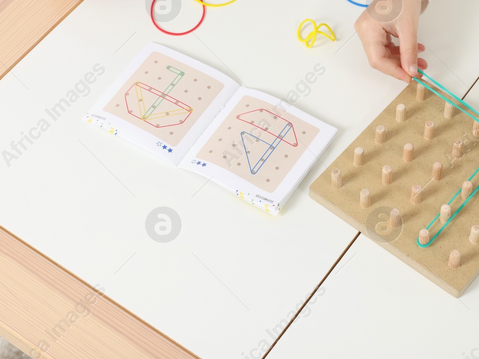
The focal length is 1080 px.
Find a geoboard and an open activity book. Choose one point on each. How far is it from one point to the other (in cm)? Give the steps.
Geoboard: at (432, 188), depth ≈ 98.3 cm
Open activity book: at (212, 126), depth ≈ 103.1 cm
Offset across the image ≈ 21.0 cm
Depth offset = 103.1 − 98.3 = 4.8 cm
Total distance = √(offset across the image² + depth offset²) = √(21.0² + 4.8²) = 21.5 cm
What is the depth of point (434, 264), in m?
0.94
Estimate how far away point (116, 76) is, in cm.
106.4
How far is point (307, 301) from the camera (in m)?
0.93
